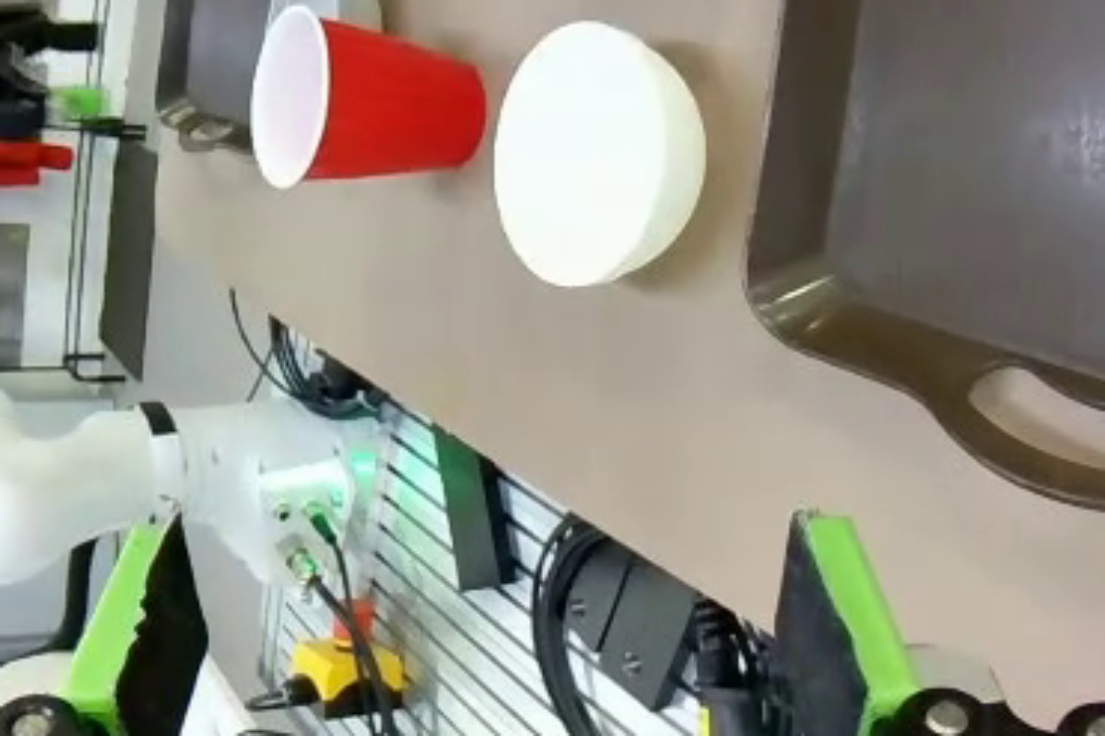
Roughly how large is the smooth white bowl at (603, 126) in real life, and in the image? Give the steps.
Real size ~ 10.5 cm
Edges: (600, 25), (600, 281)
Size in pixels = 281 - 25 = 256 px
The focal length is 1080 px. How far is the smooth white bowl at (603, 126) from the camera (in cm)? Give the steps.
Depth = focal length * real size / size in pixels = 1080 * 10.5 / 256 = 44.3 cm
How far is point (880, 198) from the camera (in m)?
0.375
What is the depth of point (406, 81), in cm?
55.9
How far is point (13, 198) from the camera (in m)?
4.210
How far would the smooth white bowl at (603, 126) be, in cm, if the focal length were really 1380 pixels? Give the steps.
Depth = focal length * real size / size in pixels = 1380 * 10.5 / 256 = 56.6 cm
